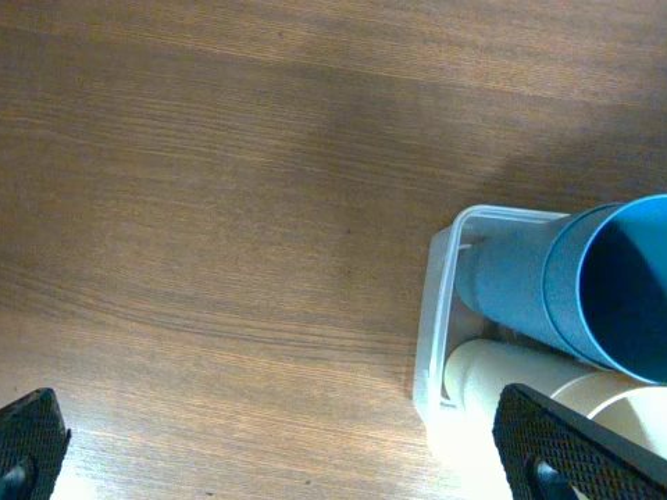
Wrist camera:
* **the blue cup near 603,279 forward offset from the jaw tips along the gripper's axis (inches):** 7
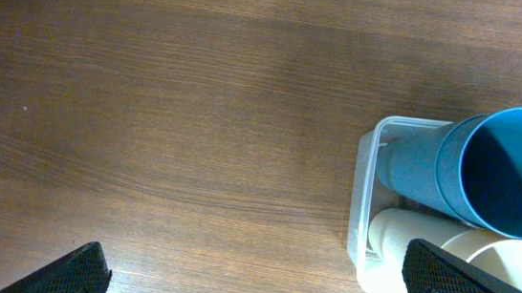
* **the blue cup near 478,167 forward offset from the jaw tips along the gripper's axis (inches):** 7
